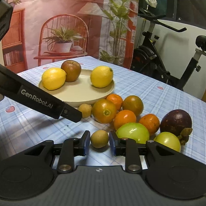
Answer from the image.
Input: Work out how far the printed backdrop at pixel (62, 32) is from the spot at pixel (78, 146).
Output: It comes to 37.2 inches.
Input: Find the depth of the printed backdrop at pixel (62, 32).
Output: Estimated at 30.0 inches.
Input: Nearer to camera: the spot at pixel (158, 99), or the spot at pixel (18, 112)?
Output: It's the spot at pixel (18, 112).
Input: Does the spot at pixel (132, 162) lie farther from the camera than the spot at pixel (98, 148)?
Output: No.
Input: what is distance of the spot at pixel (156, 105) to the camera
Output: It's about 10.9 inches away.
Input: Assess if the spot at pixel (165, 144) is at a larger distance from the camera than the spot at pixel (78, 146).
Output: Yes.
